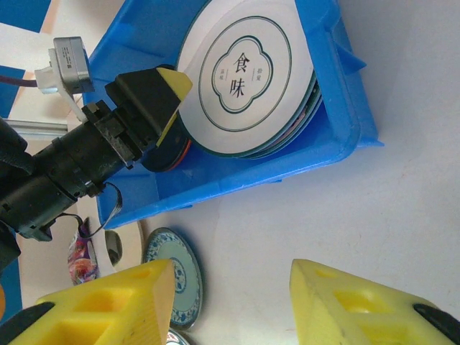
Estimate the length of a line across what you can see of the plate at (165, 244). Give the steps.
Real size ≈ 14.2 cm
Edges: (156, 230), (195, 320)
Size in the image = √((195 − 156)² + (320 − 230)²) = 98 px
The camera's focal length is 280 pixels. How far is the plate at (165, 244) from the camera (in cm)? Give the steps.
Distance from the camera = focal length × real size ÷ size in the image = 280 × 14.2 ÷ 98 = 40.6 cm
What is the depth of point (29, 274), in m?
0.69
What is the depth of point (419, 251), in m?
0.21
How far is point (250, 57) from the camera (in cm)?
28.4
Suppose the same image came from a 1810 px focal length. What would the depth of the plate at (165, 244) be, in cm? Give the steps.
Distance from the camera = focal length × real size ÷ size in the image = 1810 × 14.2 ÷ 98 = 262.3 cm
